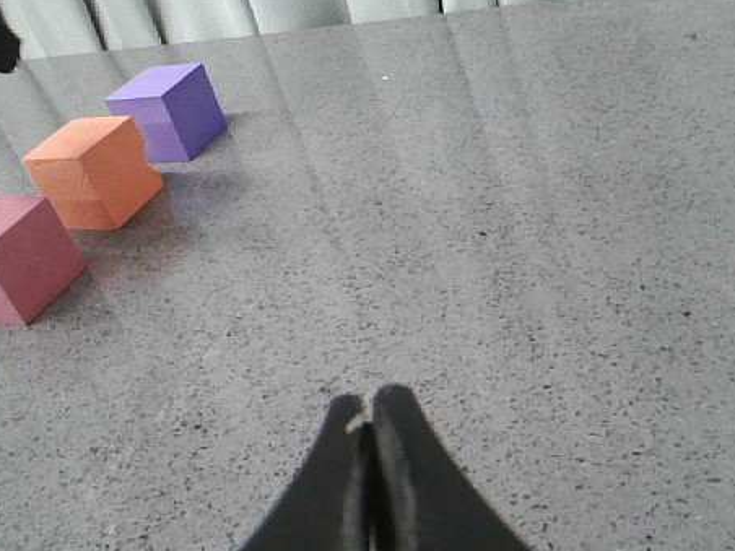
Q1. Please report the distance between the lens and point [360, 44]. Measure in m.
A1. 0.749 m, roughly.

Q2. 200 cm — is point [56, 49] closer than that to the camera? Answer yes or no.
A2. Yes

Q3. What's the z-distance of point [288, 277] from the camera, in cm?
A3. The depth is 46.9 cm.

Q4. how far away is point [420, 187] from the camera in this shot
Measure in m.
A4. Roughly 0.511 m from the viewpoint.

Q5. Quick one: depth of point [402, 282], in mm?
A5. Roughly 436 mm.

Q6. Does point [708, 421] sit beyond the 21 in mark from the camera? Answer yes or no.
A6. No

